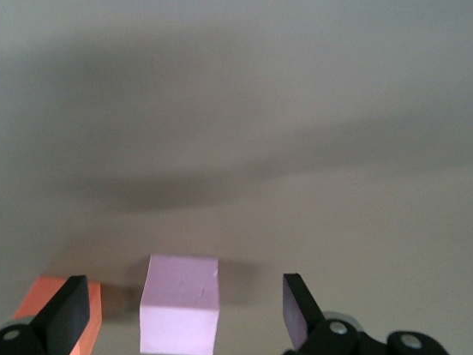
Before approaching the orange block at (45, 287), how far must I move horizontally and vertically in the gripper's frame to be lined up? 14.2cm left, then 7.9cm down
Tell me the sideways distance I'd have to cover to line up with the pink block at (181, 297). 1.1cm left
